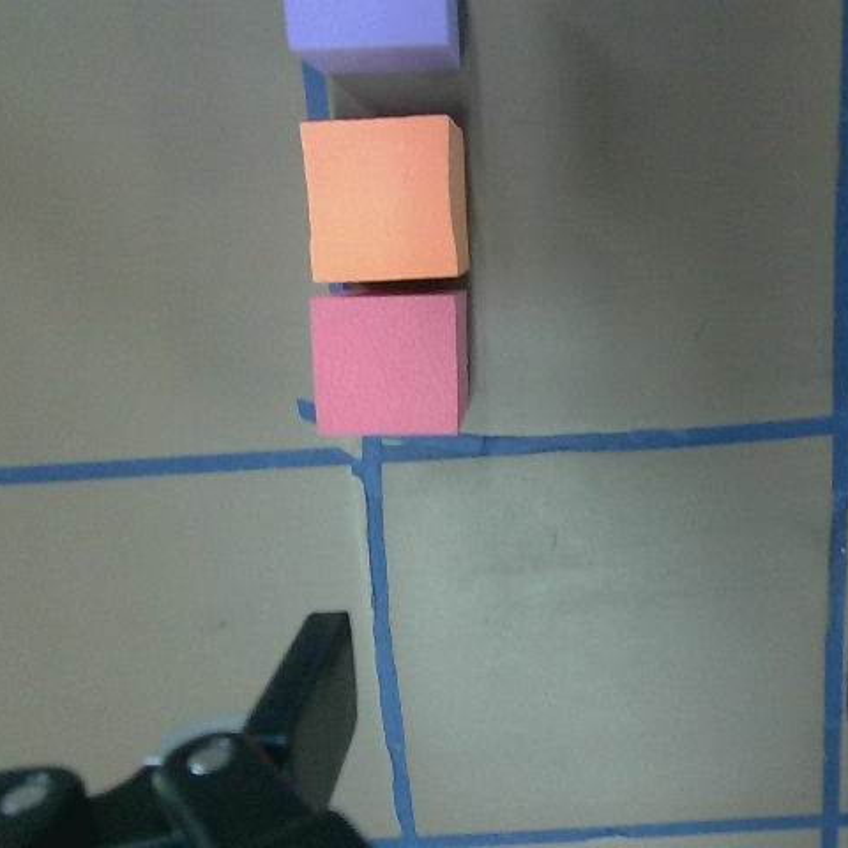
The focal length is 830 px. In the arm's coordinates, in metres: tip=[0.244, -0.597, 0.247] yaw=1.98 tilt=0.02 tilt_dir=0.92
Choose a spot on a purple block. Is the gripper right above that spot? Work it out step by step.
Purple block: pixel (345, 36)
Going straight down, the gripper lands at: (572, 386)
Error right in the image ≈ -0.084 m
Error up in the image ≈ 0.146 m
Image right, in the arm's axes = (cos(yaw), sin(yaw)) = (cos(1.98), sin(1.98)) = (-0.398, 0.917)
Image up, in the arm's axes = (-sin(yaw), cos(yaw)) = (-0.917, -0.398)
Move = error right × image right + error up × image up = -0.084 × (-0.398, 0.917) + 0.146 × (-0.917, -0.398) = (-0.100, -0.135) m
New position = tip + move = (0.244, -0.597) + (-0.100, -0.135) = (0.144, -0.732) m
Distance to move = √((-0.100)² + (-0.135)²) = 0.168 m
Lined up (within 0.02 m)? 0.168 ≥ 0.02, so no
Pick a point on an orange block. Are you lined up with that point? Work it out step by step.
Orange block: pixel (384, 177)
Going straight down, the gripper lands at: (572, 386)
Error right in the image ≈ -0.073 m
Error up in the image ≈ 0.096 m
Image right, in the arm's axes = (cos(yaw), sin(yaw)) = (cos(1.98), sin(1.98)) = (-0.398, 0.917)
Image up, in the arm's axes = (-sin(yaw), cos(yaw)) = (-0.917, -0.398)
Move = error right × image right + error up × image up = -0.073 × (-0.398, 0.917) + 0.096 × (-0.917, -0.398) = (-0.059, -0.105) m
New position = tip + move = (0.244, -0.597) + (-0.059, -0.105) = (0.185, -0.702) m
Distance to move = √((-0.059)² + (-0.105)²) = 0.120 m
Lined up (within 0.02 m)? 0.120 ≥ 0.02, so no
